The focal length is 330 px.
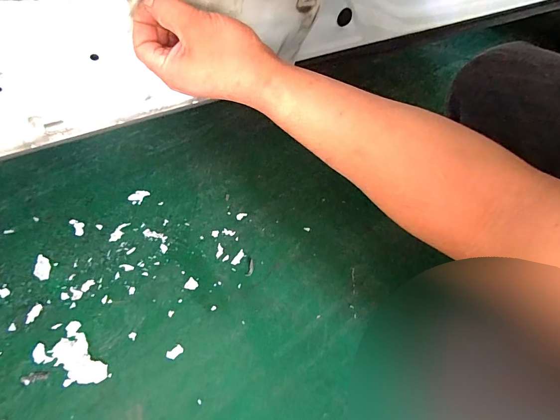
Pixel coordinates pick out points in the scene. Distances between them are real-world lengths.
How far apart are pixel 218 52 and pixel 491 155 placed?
0.234 metres

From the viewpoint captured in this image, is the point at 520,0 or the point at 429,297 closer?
the point at 429,297

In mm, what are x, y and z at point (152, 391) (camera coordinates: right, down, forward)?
(-200, 285, 524)

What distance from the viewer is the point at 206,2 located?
34.3cm

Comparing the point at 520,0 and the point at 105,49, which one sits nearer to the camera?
the point at 105,49

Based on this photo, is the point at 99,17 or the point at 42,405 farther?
the point at 42,405

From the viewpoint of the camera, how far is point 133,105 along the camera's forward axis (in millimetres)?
423

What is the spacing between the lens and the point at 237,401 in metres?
0.515

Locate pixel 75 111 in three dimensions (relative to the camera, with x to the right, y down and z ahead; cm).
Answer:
(-23.9, -11.5, 39.2)

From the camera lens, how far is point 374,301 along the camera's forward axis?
624 mm

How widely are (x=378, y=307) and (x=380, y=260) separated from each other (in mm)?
105

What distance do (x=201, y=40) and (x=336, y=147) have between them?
143 millimetres

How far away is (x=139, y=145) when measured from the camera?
0.849 m

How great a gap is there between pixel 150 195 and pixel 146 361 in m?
0.366

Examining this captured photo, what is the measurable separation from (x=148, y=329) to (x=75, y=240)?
0.860ft

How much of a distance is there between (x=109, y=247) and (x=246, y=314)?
12.43 inches

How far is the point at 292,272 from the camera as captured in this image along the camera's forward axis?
0.659m

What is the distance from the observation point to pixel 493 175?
253 millimetres

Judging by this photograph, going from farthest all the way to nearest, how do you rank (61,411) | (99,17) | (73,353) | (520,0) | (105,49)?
1. (520,0)
2. (73,353)
3. (61,411)
4. (105,49)
5. (99,17)

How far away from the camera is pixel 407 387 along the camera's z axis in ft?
1.785

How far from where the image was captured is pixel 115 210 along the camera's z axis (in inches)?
29.01

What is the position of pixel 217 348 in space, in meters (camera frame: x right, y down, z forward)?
(-0.106, 0.233, 0.563)

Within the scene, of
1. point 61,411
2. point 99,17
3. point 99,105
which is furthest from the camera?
point 61,411
